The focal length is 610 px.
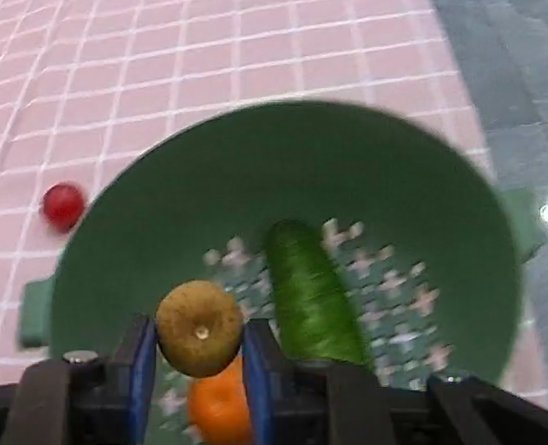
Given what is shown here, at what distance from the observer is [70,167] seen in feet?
1.37

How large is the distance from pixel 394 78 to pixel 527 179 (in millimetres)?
526

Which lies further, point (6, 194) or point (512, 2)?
point (512, 2)

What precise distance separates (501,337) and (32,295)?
0.640 feet

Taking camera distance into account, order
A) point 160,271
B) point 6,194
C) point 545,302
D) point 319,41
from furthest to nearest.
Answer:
point 545,302
point 319,41
point 6,194
point 160,271

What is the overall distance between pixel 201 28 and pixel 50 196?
20.9cm

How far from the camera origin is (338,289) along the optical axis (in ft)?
0.94

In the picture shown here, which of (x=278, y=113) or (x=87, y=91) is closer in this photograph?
(x=278, y=113)

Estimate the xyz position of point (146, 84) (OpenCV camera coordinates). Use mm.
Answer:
(-98, -107, 463)

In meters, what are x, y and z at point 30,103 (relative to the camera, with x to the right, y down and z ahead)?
(-0.199, -0.097, 0.474)

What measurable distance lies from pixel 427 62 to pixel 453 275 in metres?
0.19

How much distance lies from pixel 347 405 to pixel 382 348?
22.3cm

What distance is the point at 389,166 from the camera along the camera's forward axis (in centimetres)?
29.9

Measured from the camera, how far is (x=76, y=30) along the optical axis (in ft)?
1.74

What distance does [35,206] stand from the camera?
401 mm

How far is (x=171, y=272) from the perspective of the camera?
0.32m

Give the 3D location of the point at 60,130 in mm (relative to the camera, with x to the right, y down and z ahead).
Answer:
(-162, -70, 447)

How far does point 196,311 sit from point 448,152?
170 mm

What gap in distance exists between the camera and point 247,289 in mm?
334

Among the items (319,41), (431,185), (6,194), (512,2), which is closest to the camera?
(431,185)

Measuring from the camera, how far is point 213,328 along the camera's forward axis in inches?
5.37

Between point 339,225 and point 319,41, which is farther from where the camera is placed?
point 319,41

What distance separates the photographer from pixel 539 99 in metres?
0.94
